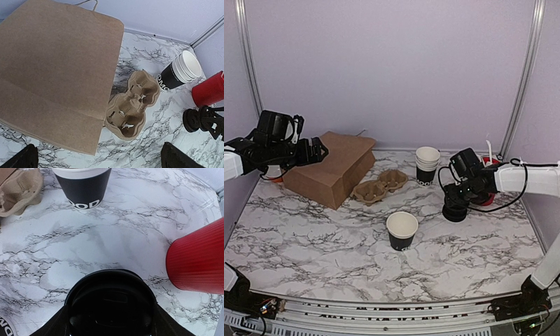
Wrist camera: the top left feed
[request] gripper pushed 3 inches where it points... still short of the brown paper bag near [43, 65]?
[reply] yep
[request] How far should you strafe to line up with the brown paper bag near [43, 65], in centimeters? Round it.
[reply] Probably 9 centimeters to the left.
